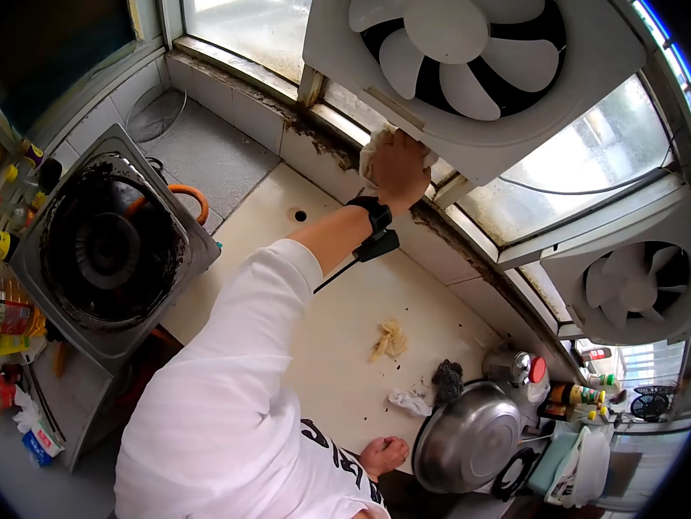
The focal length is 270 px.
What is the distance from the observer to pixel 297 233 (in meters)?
0.307

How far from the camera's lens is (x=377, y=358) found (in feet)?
1.756

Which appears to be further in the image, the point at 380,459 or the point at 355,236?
the point at 380,459

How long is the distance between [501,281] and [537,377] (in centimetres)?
32.9

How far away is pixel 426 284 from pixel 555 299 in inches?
14.08

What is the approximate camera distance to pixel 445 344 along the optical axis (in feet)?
1.927

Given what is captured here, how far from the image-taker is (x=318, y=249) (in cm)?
31.9

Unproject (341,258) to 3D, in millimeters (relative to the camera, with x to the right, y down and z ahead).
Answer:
(-5, -2, 342)

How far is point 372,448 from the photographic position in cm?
47.0

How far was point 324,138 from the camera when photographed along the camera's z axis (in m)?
0.455

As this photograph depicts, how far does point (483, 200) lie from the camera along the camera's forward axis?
435mm

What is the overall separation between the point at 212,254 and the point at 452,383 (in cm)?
56.9

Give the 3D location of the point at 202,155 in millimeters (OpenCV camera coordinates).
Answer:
(-332, -244, 520)

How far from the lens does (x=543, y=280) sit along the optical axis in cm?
48.1

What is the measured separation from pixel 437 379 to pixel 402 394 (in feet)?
0.330

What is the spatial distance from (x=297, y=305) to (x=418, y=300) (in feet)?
1.316

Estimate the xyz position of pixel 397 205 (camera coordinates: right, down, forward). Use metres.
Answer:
(0.078, -0.079, 0.384)

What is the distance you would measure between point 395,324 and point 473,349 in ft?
0.863

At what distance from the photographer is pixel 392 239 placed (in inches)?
15.68
